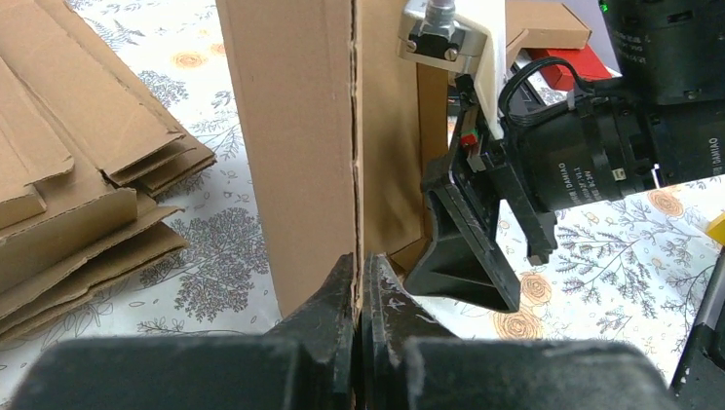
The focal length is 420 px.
<question>In this image, which is closer: point column 405, row 333 or point column 136, row 316? Answer in a sentence.</question>
<answer>When point column 405, row 333 and point column 136, row 316 are compared by distance to the camera, the closer is point column 405, row 333.</answer>
<question>Point column 99, row 115 is how far from point column 714, row 55? Answer in a sentence.</question>
<answer>A straight line from point column 714, row 55 to point column 99, row 115 would be 38.8 centimetres long.</answer>
<question>In terms of distance from the camera, does point column 99, row 115 exceed point column 562, row 96? Write 1 for yes and 0 for no.</question>
<answer>0</answer>
<question>Can you measure point column 405, row 333 to point column 123, row 108? Answer in a sentence.</question>
<answer>The straight-line distance between point column 405, row 333 and point column 123, row 108 is 34.9 centimetres.</answer>
<question>Need the farther of point column 123, row 108 and point column 50, row 8 from the camera. Answer in a sentence.</question>
<answer>Of point column 123, row 108 and point column 50, row 8, the one farther from the camera is point column 50, row 8.</answer>
